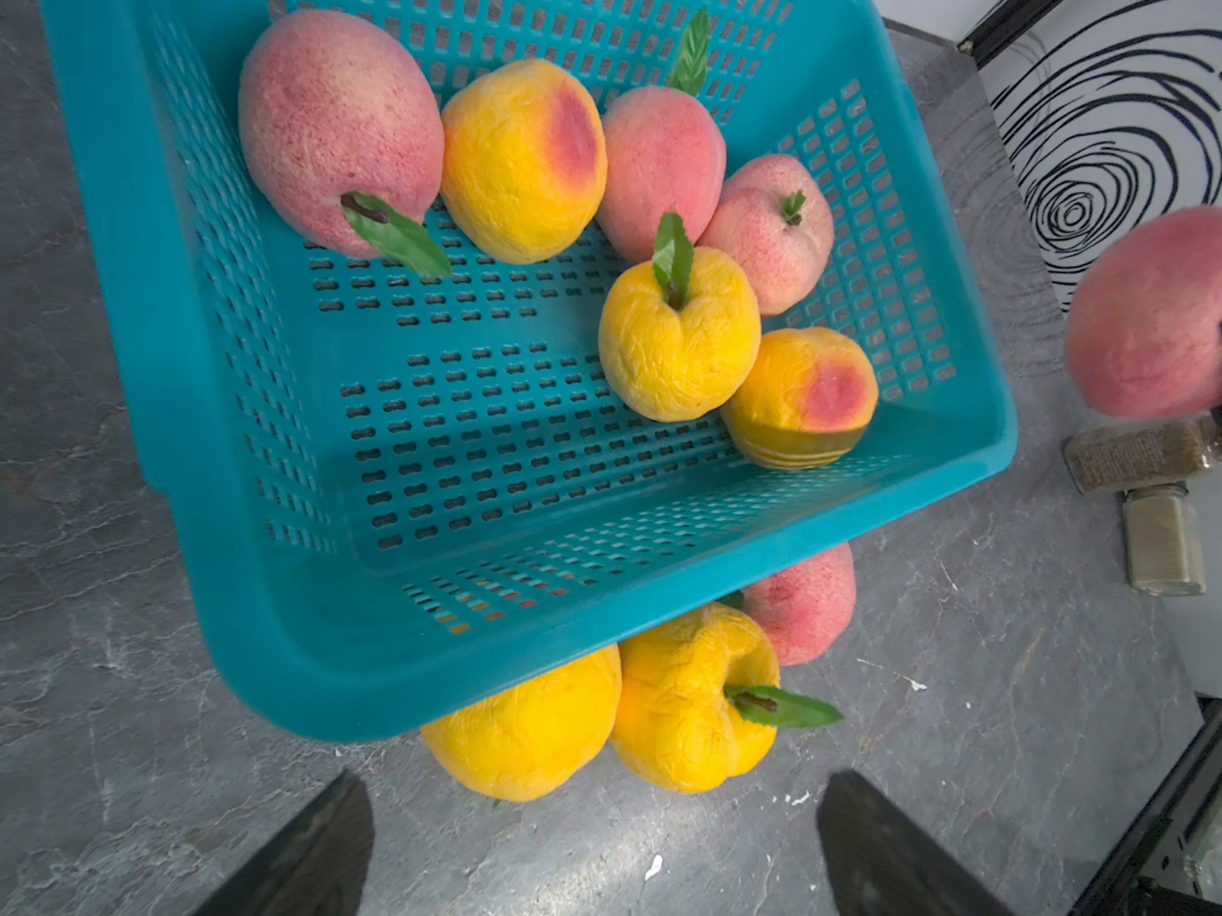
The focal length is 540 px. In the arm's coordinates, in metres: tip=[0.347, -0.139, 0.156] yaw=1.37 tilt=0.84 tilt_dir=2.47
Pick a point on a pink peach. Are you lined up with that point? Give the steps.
Pink peach: at (338, 109)
Where the gripper would land if lowered straight down: (464, 727)
Error right in the image ≈ -0.058 m
Error up in the image ≈ 0.184 m
Image right, in the arm's axes = (cos(yaw), sin(yaw)) = (cos(1.37), sin(1.37)) = (0.199, 0.980)
Image up, in the arm's axes = (-sin(yaw), cos(yaw)) = (-0.980, 0.199)
Move = error right × image right + error up × image up = -0.058 × (0.199, 0.980) + 0.184 × (-0.980, 0.199) = (-0.192, -0.020) m
Target = tip + move = (0.347, -0.139) + (-0.192, -0.020) = (0.155, -0.159) m
Distance to move = √((-0.192)² + (-0.020)²) = 0.193 m
Lined up (within 0.02 m)? 0.193 ≥ 0.02, so no
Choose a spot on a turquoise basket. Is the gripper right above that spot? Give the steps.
Turquoise basket: at (440, 518)
Where the gripper would land if lowered straight down: (464, 727)
Error right in the image ≈ -0.001 m
Error up in the image ≈ 0.074 m
Image right, in the arm's axes = (cos(yaw), sin(yaw)) = (cos(1.37), sin(1.37)) = (0.199, 0.980)
Image up, in the arm's axes = (-sin(yaw), cos(yaw)) = (-0.980, 0.199)
Move = error right × image right + error up × image up = -0.001 × (0.199, 0.980) + 0.074 × (-0.980, 0.199) = (-0.073, 0.014) m
Target = tip + move = (0.347, -0.139) + (-0.073, 0.014) = (0.274, -0.125) m
Distance to move = √((-0.073)² + 0.014²) = 0.074 m
Lined up (within 0.02 m)? 0.074 ≥ 0.02, so no
